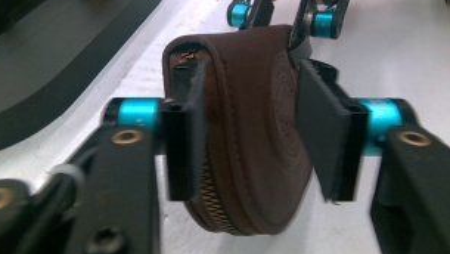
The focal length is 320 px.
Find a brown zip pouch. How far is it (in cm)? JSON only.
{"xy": [245, 203], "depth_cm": 11.2}
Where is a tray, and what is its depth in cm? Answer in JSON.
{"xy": [2, 74], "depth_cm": 27.5}
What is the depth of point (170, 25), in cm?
31.3
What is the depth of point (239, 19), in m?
0.20
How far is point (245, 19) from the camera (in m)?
0.20
